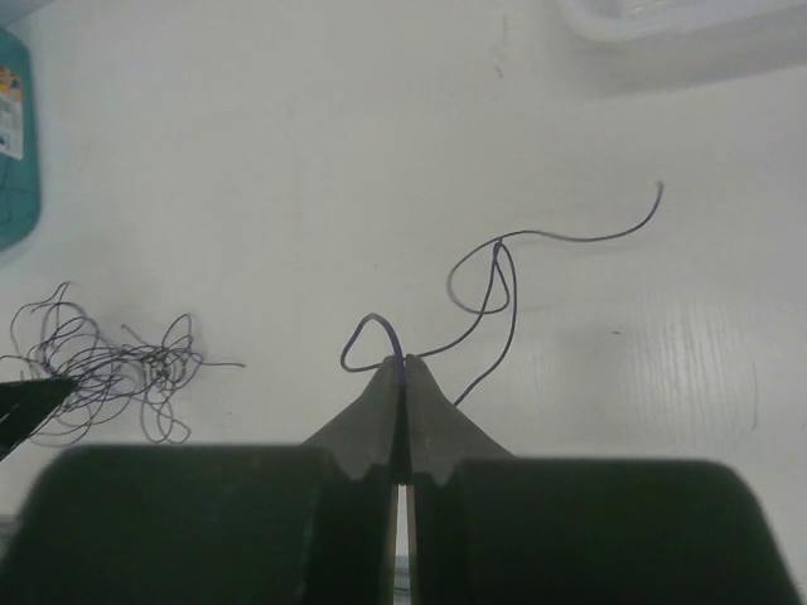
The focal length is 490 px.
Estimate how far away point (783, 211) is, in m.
0.37
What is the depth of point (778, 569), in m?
0.03
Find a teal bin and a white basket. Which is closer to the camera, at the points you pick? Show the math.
Teal bin: at (20, 201), depth ≈ 64.6 cm
White basket: at (598, 19), depth ≈ 39.8 cm
Comparison: 39.8 < 64.6
Closer to the camera: white basket
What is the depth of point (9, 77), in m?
0.66
